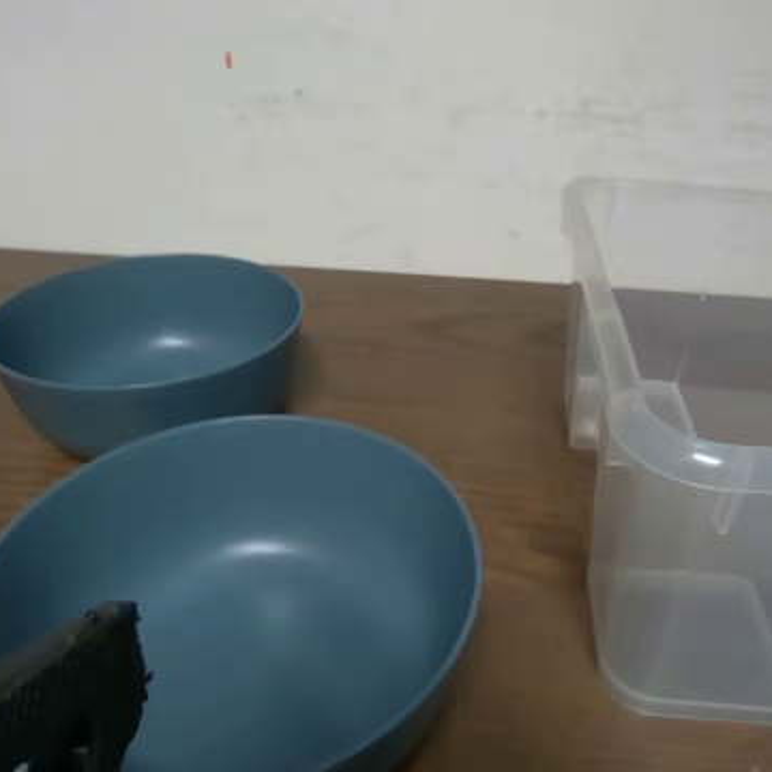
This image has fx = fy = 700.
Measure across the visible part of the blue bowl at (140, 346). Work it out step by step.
Actual span ≈ 15.5 cm
Edge pixels: (4, 383), (301, 308)
Span in the image = √((301 − 4)² + (383 − 308)²) = 306 px
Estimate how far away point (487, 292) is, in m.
0.596
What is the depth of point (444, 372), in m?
0.481
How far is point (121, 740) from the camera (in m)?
0.092
